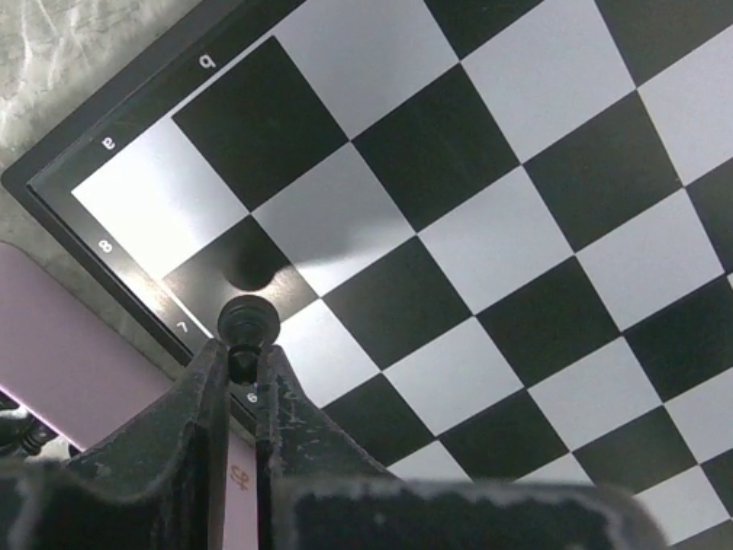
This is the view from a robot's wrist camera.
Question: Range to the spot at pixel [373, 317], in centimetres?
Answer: About 18.1 cm

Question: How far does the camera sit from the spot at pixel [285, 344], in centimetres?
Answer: About 18.1 cm

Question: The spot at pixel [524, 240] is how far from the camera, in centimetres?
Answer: About 17.8 cm

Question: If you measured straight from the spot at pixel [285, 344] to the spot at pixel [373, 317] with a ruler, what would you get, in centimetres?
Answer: About 2.7 cm

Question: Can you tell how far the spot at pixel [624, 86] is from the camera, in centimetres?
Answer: About 16.3 cm

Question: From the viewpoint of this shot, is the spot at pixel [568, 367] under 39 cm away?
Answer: Yes

